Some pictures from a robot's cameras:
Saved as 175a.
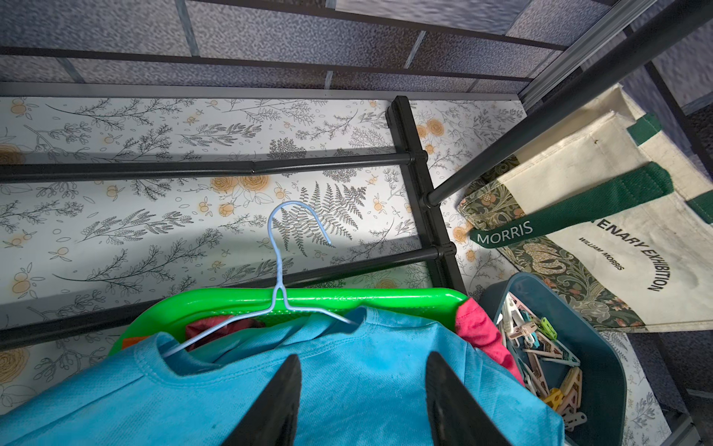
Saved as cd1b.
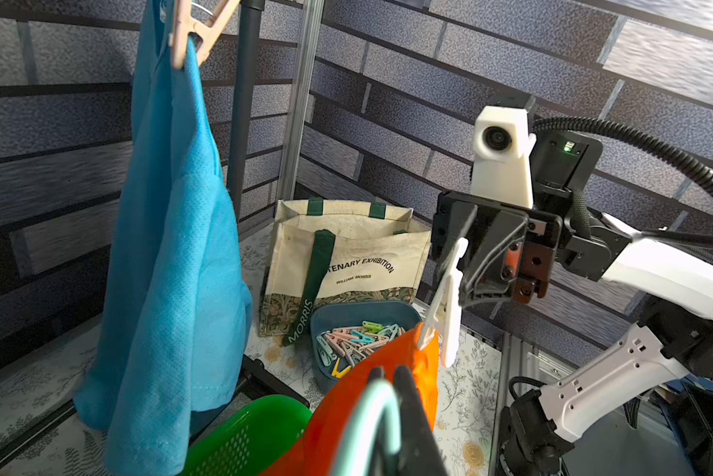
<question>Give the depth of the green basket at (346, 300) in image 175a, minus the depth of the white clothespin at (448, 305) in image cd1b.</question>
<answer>63 mm</answer>
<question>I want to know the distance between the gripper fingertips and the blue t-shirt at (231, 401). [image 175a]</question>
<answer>Approx. 162 mm</answer>
